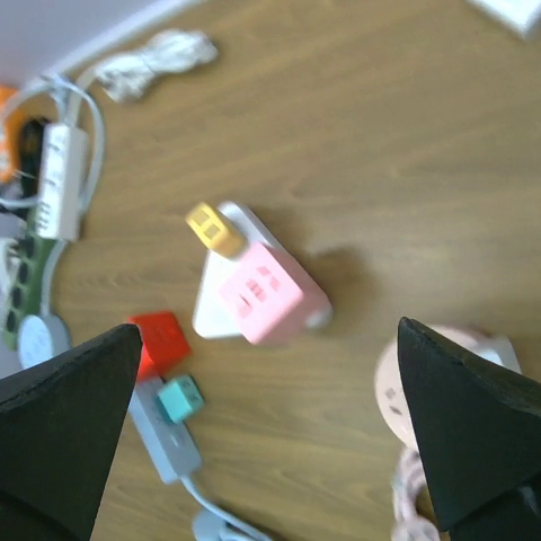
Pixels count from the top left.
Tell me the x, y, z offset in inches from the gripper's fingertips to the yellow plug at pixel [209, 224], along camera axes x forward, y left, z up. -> (9.4, 2.3, 2.4)
